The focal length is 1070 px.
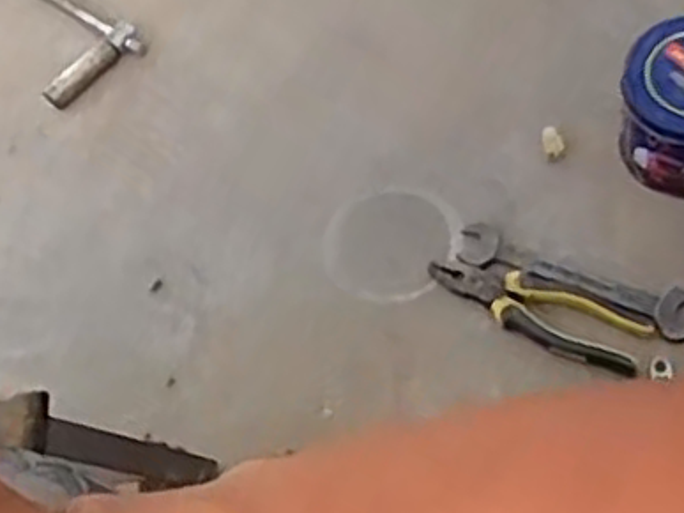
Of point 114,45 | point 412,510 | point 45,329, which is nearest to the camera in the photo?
point 412,510

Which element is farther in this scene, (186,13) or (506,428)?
(186,13)

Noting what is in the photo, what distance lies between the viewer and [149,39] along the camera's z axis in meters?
1.073

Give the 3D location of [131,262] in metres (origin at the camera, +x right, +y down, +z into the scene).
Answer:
(-0.181, 0.007, 0.970)

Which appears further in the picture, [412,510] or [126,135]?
[126,135]

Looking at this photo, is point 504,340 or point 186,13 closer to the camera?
point 504,340

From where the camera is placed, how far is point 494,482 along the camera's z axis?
0.335 m

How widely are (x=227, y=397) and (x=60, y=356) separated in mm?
155

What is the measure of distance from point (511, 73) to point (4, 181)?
0.481 metres

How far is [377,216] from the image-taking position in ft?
3.127

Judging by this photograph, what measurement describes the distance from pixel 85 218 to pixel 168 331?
15.1 cm

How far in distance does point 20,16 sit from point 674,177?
65.2 centimetres

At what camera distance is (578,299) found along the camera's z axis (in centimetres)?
84.7

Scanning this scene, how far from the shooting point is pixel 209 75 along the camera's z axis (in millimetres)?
1056

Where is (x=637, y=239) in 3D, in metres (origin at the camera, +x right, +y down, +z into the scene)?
(0.246, -0.015, 0.871)

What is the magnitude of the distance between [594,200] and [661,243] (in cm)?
7.1

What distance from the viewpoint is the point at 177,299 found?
93.9cm

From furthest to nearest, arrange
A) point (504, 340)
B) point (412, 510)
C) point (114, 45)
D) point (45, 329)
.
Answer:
point (114, 45)
point (45, 329)
point (504, 340)
point (412, 510)

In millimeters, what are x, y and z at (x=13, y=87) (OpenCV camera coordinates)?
(-304, -156, 1072)

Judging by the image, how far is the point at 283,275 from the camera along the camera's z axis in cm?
93.7

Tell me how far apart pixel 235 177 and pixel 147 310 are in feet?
0.491

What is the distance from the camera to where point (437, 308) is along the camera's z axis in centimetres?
88.2

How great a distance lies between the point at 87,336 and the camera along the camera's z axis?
0.941 metres
